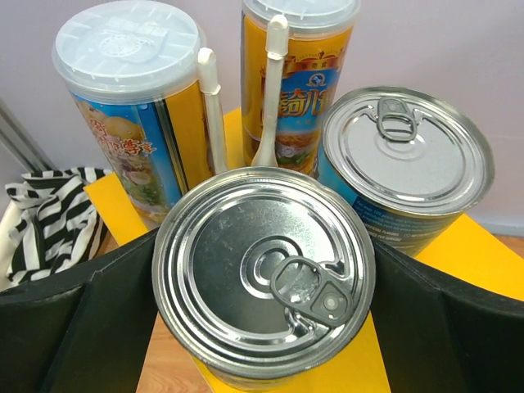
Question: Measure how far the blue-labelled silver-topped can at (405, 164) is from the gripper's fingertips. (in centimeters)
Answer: 7.8

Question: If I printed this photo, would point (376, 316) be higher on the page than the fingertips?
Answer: no

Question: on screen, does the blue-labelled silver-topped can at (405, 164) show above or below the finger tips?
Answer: above

